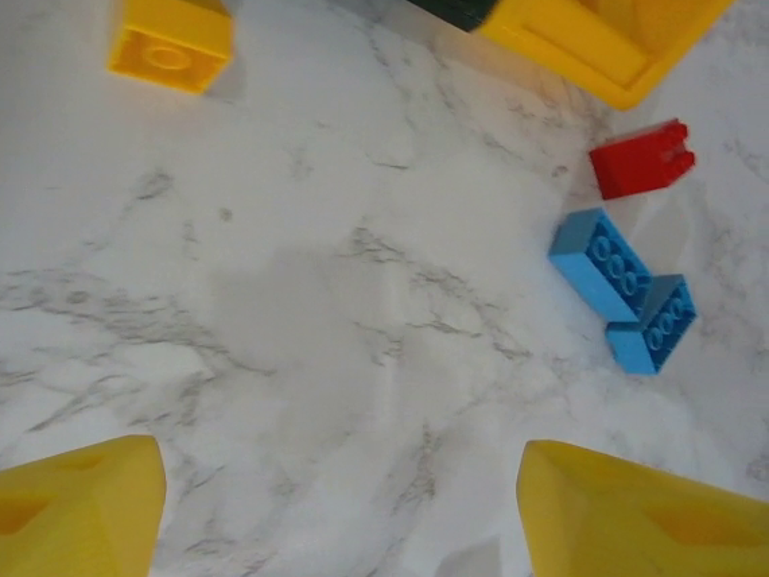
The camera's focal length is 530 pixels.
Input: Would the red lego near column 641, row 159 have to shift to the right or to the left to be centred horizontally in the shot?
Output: Left
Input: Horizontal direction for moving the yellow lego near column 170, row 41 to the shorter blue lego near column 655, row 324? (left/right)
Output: Right
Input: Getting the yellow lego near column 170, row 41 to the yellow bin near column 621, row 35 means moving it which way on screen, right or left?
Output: Right
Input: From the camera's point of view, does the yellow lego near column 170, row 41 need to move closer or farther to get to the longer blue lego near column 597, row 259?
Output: Farther
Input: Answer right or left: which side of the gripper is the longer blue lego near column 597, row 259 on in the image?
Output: Right
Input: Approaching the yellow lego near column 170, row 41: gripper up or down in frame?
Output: Up
